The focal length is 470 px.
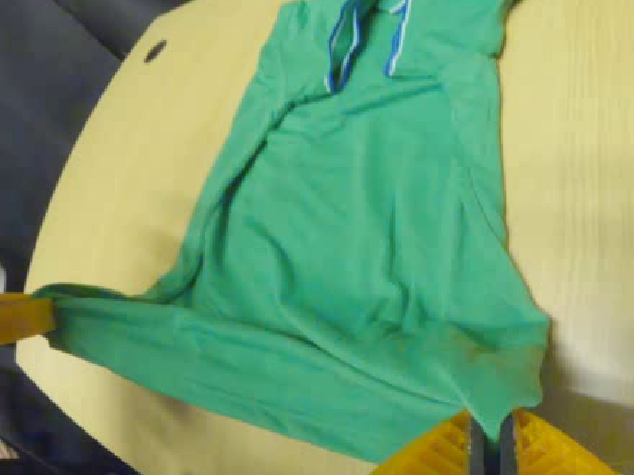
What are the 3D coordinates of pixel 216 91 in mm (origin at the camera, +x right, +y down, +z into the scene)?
(-128, -182, 504)

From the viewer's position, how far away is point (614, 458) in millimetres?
170

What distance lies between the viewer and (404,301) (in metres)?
0.27

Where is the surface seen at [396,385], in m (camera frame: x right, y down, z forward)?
(0.037, 0.087, 0.227)

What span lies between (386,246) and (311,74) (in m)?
0.20

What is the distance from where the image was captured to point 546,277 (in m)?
0.23

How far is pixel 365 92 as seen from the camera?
1.154 ft

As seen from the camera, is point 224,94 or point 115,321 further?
point 224,94

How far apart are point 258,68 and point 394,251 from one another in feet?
0.96

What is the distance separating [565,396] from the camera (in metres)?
0.20

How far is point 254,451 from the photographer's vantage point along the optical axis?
294 mm

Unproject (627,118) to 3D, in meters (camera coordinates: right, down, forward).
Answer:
(0.186, -0.085, 0.227)

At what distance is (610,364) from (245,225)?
28.2cm

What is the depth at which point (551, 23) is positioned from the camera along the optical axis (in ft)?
0.95

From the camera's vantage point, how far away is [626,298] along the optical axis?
7.68 inches

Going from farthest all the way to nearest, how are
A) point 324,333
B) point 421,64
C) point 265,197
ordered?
point 265,197 > point 421,64 > point 324,333

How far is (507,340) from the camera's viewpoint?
21.2 centimetres

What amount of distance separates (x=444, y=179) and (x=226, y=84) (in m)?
0.33

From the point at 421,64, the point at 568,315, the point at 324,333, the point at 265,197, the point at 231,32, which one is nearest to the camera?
the point at 568,315

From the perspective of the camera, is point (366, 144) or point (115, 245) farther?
point (115, 245)

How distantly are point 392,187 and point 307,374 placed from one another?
149mm

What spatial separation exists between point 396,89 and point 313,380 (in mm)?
242
